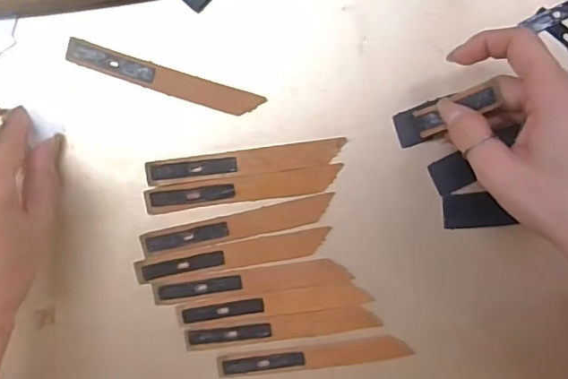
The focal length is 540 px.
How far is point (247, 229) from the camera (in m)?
0.35
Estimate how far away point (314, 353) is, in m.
0.35
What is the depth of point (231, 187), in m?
0.35
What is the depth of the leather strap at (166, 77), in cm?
34.5
